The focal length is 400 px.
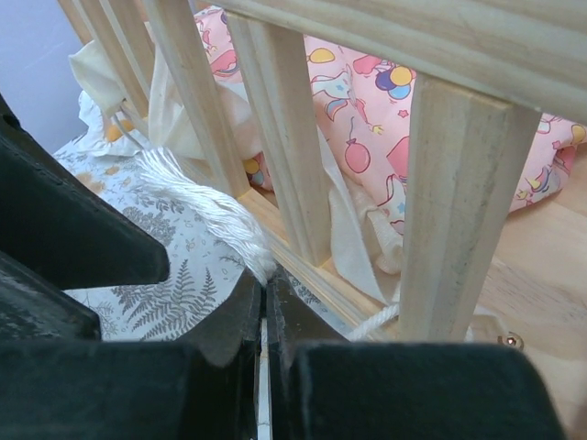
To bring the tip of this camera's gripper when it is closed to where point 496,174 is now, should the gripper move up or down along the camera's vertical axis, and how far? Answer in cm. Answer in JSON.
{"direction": "up", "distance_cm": 3.1}

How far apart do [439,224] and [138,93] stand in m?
0.352

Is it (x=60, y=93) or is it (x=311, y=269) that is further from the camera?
(x=60, y=93)

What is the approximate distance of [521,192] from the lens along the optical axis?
0.249 metres

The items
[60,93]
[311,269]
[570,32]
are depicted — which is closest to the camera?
[570,32]

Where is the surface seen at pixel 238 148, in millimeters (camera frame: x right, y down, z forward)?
(-40, -52, 285)

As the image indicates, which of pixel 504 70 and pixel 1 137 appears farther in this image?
pixel 1 137

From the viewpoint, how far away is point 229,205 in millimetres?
130

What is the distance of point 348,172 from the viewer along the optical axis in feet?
0.702

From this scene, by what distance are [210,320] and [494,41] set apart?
0.081 meters

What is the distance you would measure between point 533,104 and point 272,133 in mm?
113

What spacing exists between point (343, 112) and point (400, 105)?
2.07 inches

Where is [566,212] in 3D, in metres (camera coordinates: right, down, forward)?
(0.176, -0.005, 0.267)

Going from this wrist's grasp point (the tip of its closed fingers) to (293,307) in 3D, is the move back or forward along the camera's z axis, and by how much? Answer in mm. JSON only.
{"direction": "back", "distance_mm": 50}

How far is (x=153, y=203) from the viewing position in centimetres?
49.9

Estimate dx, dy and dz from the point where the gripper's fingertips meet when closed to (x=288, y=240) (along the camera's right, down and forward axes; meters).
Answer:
(0.007, -0.007, 0.100)

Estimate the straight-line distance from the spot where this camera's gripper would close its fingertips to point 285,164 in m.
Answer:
0.059

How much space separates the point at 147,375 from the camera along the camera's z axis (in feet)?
0.102

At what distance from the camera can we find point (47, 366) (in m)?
0.031

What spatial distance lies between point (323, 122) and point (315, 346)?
198 millimetres

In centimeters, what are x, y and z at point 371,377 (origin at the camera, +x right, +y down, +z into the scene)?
(0.6, 1.3, 3.2)

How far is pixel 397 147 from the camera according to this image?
0.241m

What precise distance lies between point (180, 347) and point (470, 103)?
0.264 feet

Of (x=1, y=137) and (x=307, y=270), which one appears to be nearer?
(x=1, y=137)

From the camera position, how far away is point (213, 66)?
0.236 meters

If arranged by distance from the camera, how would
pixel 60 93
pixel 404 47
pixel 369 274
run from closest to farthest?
pixel 404 47 < pixel 369 274 < pixel 60 93

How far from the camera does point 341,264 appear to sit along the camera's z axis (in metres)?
0.227
